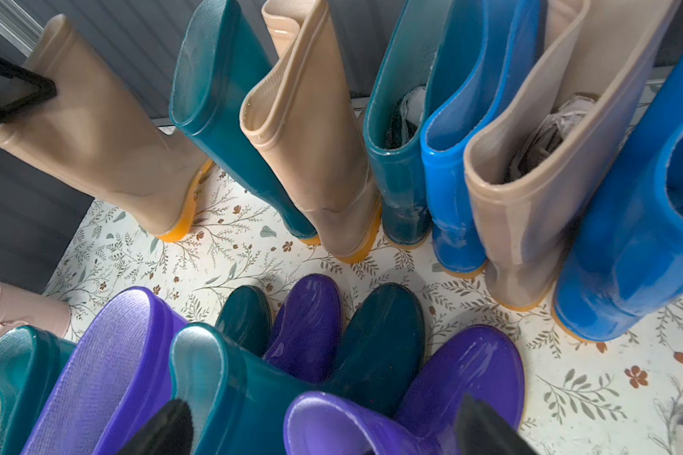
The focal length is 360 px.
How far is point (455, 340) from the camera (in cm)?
35.3
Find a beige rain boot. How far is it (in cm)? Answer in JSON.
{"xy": [300, 125], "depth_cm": 27.6}
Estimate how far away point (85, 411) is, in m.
0.193
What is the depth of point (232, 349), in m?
0.169
